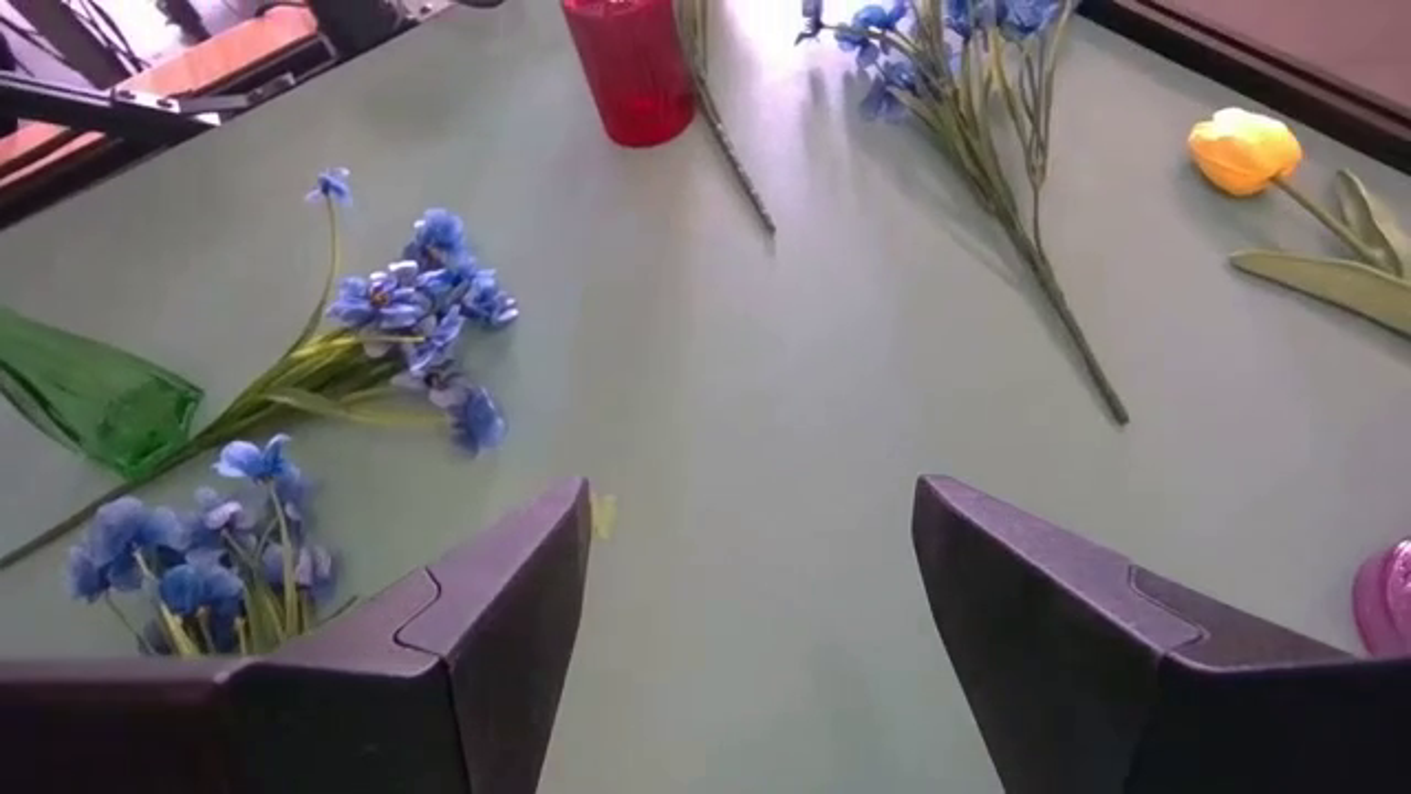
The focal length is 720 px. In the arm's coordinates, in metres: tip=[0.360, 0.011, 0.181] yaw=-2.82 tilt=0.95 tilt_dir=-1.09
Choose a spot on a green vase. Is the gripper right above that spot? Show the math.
Green vase: at (91, 393)
Where the gripper would land: (836, 705)
Offset right in the picture ≈ -0.340 m
Offset up in the picture ≈ 0.138 m
Picture right, in the arm's axes = (cos(yaw), sin(yaw)) = (cos(-2.82), sin(-2.82)) = (-0.949, -0.316)
Picture up, in the arm's axes = (-sin(yaw), cos(yaw)) = (0.316, -0.949)
Move = offset right · picture right + offset up · picture up = -0.340 · (-0.949, -0.316) + 0.138 · (0.316, -0.949) = (0.366, -0.024) m
Goal = tip + move = (0.360, 0.011) + (0.366, -0.024) = (0.726, -0.013) m
Distance to move = √(0.366² + (-0.024)²) = 0.367 m
Lined up (within 0.02 m)? 0.367 ≥ 0.02, so no
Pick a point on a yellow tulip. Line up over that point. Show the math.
Yellow tulip: at (1246, 153)
Where the gripper would land: (836, 705)
Offset right in the picture ≈ 0.213 m
Offset up in the picture ≈ 0.227 m
Picture right, in the arm's axes = (cos(yaw), sin(yaw)) = (cos(-2.82), sin(-2.82)) = (-0.949, -0.316)
Picture up, in the arm's axes = (-sin(yaw), cos(yaw)) = (0.316, -0.949)
Move = offset right · picture right + offset up · picture up = 0.213 · (-0.949, -0.316) + 0.227 · (0.316, -0.949) = (-0.130, -0.283) m
Goal = tip + move = (0.360, 0.011) + (-0.130, -0.283) = (0.230, -0.272) m
Distance to move = √((-0.130)² + (-0.283)²) = 0.311 m
Lined up before the move (within 0.02 m)? 0.311 ≥ 0.02, so no
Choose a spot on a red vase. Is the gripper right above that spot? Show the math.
Red vase: at (633, 78)
Where the gripper would land: (836, 705)
Offset right in the picture ≈ -0.080 m
Offset up in the picture ≈ 0.323 m
Picture right, in the arm's axes = (cos(yaw), sin(yaw)) = (cos(-2.82), sin(-2.82)) = (-0.949, -0.316)
Picture up, in the arm's axes = (-sin(yaw), cos(yaw)) = (0.316, -0.949)
Move = offset right · picture right + offset up · picture up = -0.080 · (-0.949, -0.316) + 0.323 · (0.316, -0.949) = (0.178, -0.281) m
Goal = tip + move = (0.360, 0.011) + (0.178, -0.281) = (0.538, -0.270) m
Distance to move = √(0.178² + (-0.281)²) = 0.333 m
Lined up (within 0.02 m)? 0.333 ≥ 0.02, so no
